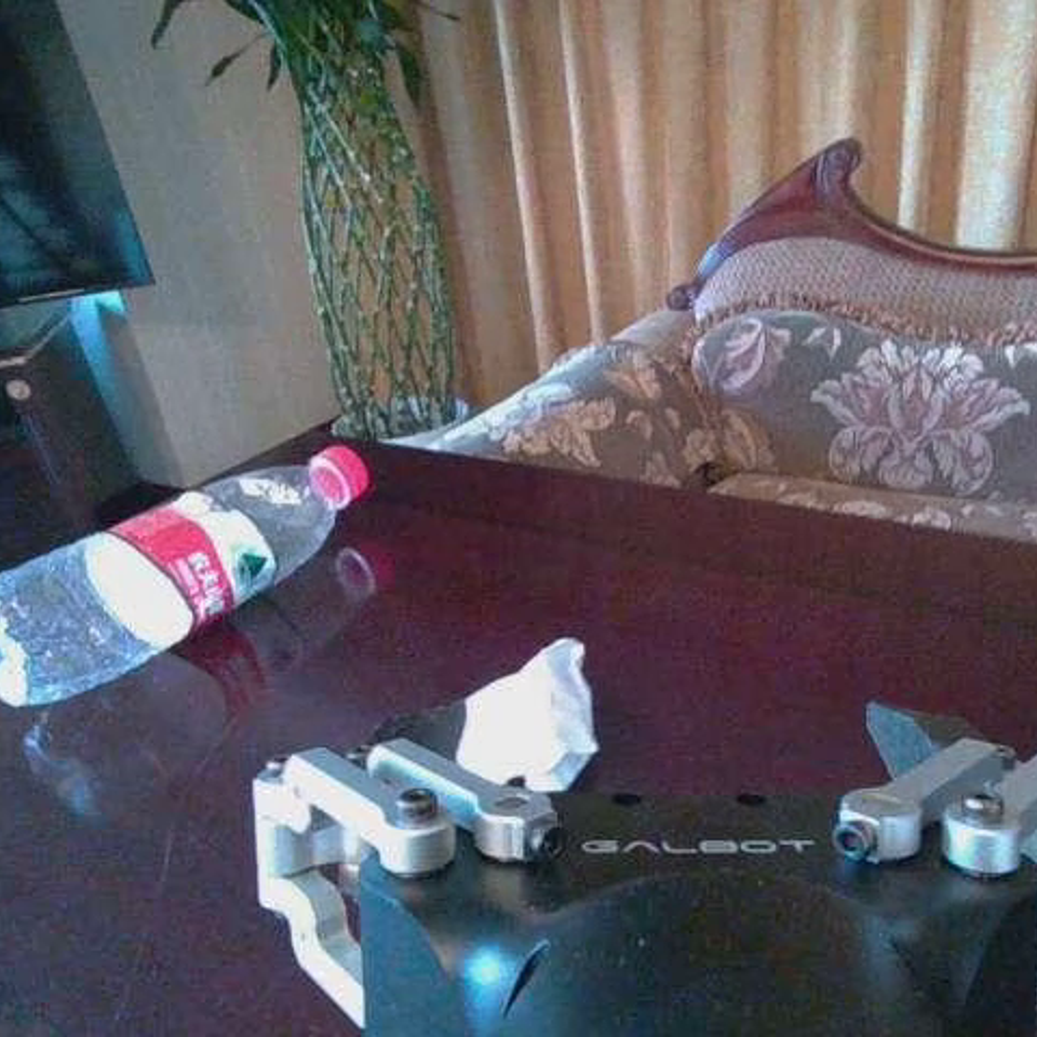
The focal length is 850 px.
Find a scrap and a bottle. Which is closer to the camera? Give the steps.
Scrap: at (530, 720), depth ≈ 29.1 cm
Bottle: at (143, 582), depth ≈ 37.9 cm
Depths: 29.1 < 37.9
Closer: scrap
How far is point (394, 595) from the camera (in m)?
0.44
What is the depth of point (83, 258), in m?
1.90
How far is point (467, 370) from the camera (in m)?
2.77
